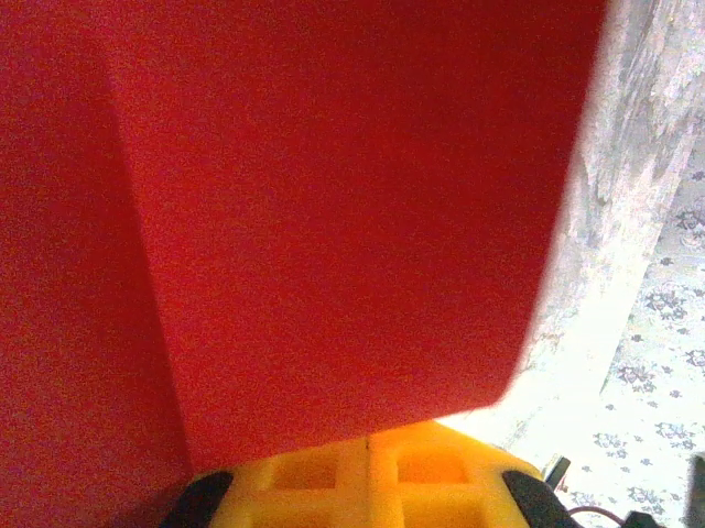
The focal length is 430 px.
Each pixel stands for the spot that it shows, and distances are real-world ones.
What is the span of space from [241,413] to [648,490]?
791 mm

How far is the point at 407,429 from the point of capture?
7.6 cm

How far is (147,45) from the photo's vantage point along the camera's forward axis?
0.041 metres

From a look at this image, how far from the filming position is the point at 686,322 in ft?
1.888

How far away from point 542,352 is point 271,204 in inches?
8.02

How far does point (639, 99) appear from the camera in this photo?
207mm

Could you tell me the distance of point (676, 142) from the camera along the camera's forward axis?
360 millimetres

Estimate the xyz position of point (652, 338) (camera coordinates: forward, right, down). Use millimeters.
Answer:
(604, 416, 104)

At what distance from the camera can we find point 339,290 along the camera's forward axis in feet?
0.215

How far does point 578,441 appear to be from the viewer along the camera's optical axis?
22.30 inches

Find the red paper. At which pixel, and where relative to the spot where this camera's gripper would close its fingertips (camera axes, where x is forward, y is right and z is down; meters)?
(331,220), offset (-0.032, -0.005, -0.041)

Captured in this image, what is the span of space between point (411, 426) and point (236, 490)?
3.2 cm

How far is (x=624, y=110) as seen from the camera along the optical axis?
19.2cm

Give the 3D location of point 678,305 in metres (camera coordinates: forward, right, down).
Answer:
(0.579, 0.434, 0.055)

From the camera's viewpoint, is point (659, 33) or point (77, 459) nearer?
point (77, 459)

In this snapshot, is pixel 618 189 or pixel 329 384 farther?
pixel 618 189

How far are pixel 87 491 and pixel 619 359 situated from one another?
0.728 m
